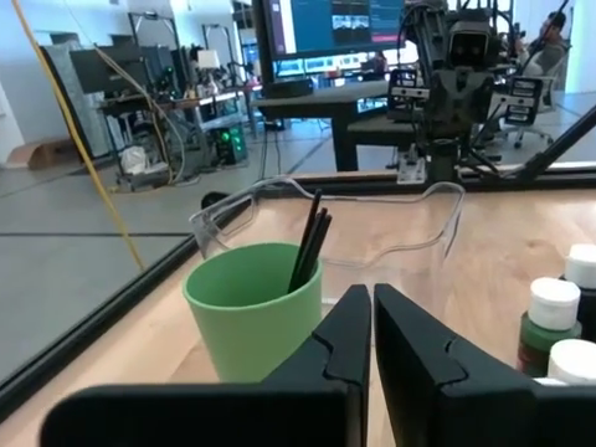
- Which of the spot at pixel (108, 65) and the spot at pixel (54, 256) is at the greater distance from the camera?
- The spot at pixel (108, 65).
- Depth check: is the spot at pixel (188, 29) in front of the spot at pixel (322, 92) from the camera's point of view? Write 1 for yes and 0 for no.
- 0
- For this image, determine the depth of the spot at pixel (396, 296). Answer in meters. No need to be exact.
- 0.1m.
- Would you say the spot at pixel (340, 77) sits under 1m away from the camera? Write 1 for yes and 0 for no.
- 0
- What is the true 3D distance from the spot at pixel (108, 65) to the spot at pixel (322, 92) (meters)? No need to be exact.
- 3.5m.
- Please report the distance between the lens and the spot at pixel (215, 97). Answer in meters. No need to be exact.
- 5.2m.
